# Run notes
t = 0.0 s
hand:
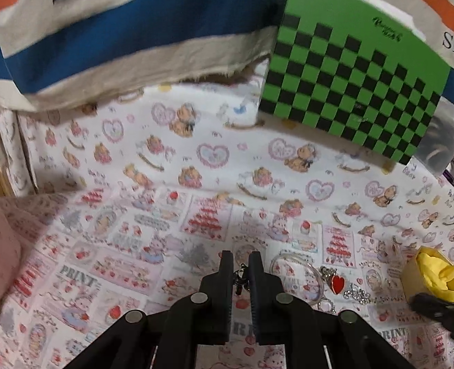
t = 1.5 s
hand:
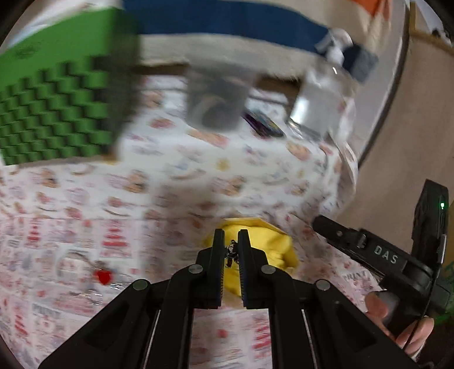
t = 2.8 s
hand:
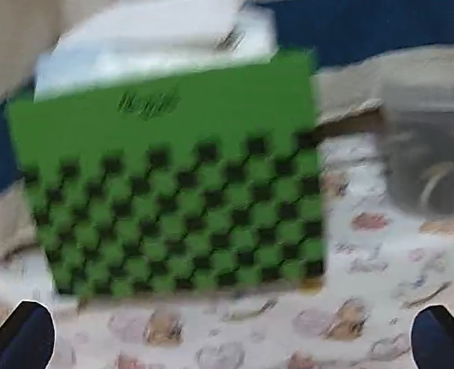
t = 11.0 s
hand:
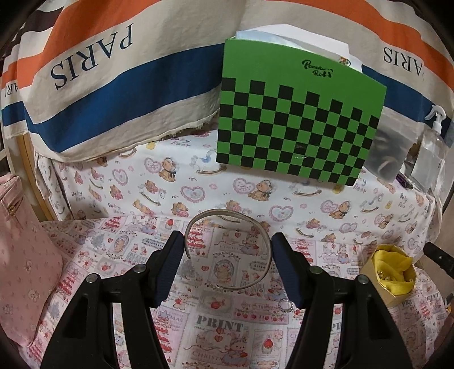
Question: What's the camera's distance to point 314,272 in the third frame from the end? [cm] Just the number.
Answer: 24.5

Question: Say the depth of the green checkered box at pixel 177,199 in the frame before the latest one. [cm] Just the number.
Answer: 23.0

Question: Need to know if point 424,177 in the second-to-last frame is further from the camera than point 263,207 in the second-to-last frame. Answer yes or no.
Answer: Yes.

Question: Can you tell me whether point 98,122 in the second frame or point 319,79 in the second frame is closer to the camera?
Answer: point 98,122 in the second frame

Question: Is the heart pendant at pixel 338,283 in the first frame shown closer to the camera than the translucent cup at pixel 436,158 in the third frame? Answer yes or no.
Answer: Yes.

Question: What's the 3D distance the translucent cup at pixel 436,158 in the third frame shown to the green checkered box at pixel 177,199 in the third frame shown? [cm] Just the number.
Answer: 18.7

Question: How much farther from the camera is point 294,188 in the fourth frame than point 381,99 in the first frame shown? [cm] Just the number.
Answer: 8.0

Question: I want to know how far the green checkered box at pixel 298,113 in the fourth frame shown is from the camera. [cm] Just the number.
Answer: 14.4

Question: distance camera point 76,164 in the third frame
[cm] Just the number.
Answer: 22.2

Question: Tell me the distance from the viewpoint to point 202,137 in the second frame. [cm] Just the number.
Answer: 19.7

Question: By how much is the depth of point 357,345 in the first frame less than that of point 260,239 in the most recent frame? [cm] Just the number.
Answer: 23.2

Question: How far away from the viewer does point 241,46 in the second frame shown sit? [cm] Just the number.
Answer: 20.2

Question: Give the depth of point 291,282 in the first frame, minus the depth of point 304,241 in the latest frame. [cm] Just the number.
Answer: -6.8

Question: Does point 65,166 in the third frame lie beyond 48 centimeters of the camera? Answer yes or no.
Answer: No.

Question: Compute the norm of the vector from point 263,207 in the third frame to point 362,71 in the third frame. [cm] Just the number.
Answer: 17.8

